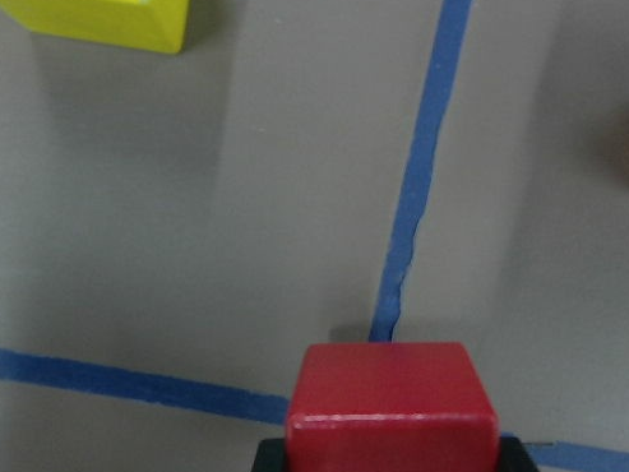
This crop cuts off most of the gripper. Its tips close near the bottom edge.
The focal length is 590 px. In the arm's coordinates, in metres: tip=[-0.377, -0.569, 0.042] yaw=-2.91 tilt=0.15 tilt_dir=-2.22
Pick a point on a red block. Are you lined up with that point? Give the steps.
Red block: at (393, 435)
Going straight down, the gripper lands at: (387, 470)
Offset right in the picture ≈ -0.003 m
Offset up in the picture ≈ 0.017 m
Picture right, in the arm's axes = (cos(yaw), sin(yaw)) = (cos(-2.91), sin(-2.91)) = (-0.973, -0.230)
Picture up, in the arm's axes = (-sin(yaw), cos(yaw)) = (0.230, -0.973)
Move = offset right × picture right + offset up × picture up = -0.003 × (-0.973, -0.230) + 0.017 × (0.230, -0.973) = (0.007, -0.016) m
Target = tip + move = (-0.377, -0.569) + (0.007, -0.016) = (-0.370, -0.585) m
Length of the move = √(0.007² + (-0.016)²) = 0.017 m
Lined up (within 0.02 m)? 0.017 < 0.02, so yes
